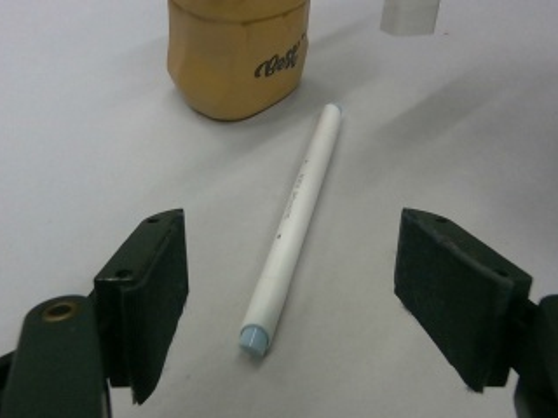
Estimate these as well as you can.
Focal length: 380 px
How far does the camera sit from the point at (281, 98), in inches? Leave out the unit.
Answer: 9.0
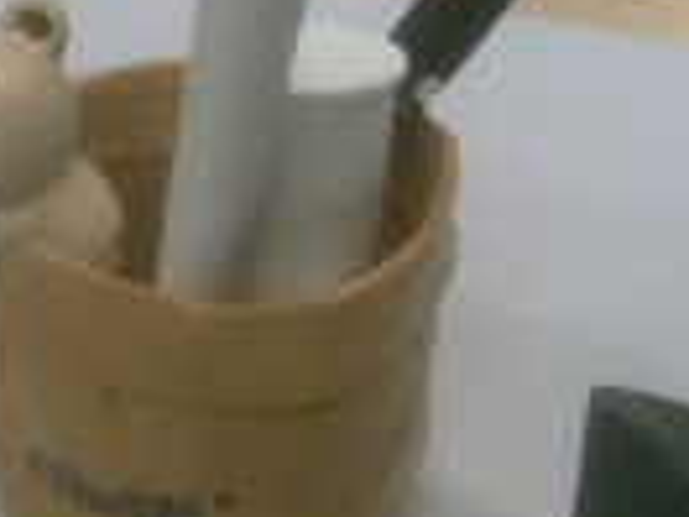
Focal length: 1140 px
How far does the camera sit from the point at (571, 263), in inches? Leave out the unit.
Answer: 11.6
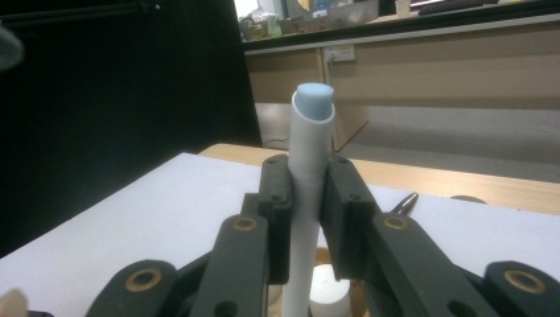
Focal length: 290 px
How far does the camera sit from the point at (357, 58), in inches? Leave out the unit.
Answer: 61.7
